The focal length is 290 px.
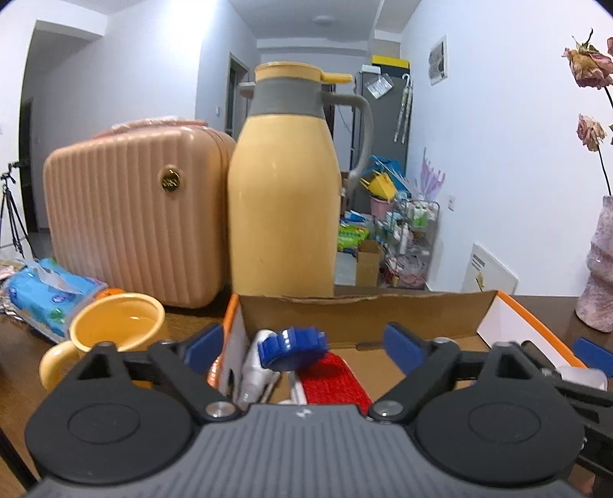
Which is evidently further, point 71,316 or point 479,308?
point 479,308

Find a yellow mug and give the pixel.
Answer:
(115, 337)

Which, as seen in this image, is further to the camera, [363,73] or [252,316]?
[363,73]

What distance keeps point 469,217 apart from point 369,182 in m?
1.299

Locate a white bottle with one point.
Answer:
[255,368]

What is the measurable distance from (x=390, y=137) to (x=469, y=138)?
1381 millimetres

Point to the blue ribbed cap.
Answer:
(293, 348)

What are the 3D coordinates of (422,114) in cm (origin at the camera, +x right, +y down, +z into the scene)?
(101.5, -123.2, 212.8)

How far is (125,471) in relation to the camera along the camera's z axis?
33 mm

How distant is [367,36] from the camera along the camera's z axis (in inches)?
123.33

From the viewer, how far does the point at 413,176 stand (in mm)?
2412

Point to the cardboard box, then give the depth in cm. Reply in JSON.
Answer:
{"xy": [364, 310], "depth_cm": 30.2}

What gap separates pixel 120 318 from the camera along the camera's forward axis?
9.72 inches

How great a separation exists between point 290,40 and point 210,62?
1.951m

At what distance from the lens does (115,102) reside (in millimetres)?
2156

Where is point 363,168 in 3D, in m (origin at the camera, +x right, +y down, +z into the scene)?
(0.069, -0.104, 0.324)

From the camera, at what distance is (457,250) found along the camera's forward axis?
58.71 inches

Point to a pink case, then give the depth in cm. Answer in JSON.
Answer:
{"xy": [134, 215], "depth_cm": 30.4}

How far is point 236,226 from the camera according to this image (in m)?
0.319

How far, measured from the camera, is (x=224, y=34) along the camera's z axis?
7.782 feet

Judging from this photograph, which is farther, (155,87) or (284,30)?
(284,30)

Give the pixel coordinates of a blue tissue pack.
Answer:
(50, 291)

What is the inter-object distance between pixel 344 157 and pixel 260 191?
3986mm
